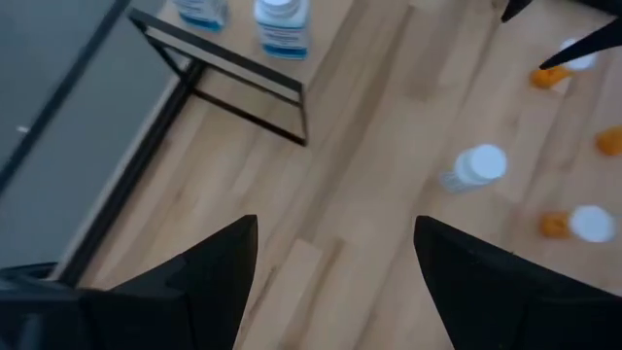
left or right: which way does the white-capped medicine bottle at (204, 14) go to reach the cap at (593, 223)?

right

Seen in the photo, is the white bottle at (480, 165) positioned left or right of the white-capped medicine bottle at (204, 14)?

right

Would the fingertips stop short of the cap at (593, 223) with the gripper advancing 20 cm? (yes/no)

yes

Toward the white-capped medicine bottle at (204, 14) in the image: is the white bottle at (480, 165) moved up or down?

up

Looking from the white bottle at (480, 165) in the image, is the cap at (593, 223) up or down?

down

